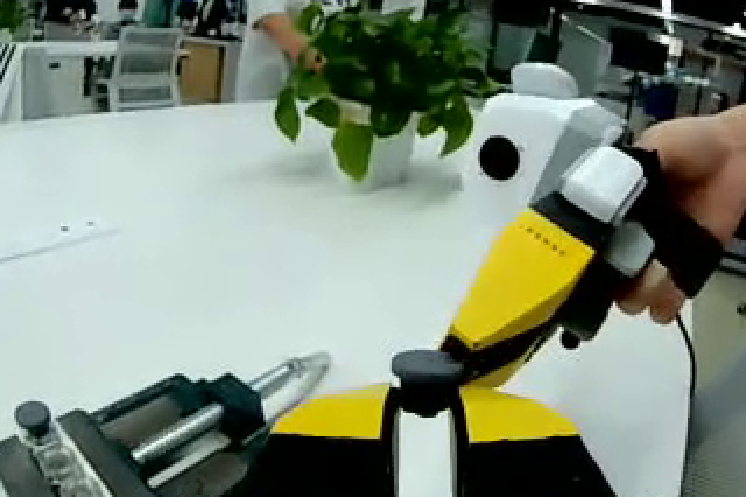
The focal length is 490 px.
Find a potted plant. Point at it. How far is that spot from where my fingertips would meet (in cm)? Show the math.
Where the fingertips would meet: at (428, 410), depth ~ 11.6 cm
Potted plant: at (392, 78), depth ~ 69.2 cm
Ahead = object depth - fingertip depth = 69.2 - 11.6 = 57.6 cm
Right of the fingertips ~ -3.4 cm
Down from the fingertips ~ -20.2 cm
Straight-line distance = sqrt(ahead**2 + right**2 + down**2) = sqrt(57.6**2 + (-3.4)**2 + (-20.2)**2) = 61.1 cm
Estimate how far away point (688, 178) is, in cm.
22.0
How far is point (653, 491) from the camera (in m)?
0.24
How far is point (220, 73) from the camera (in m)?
4.11
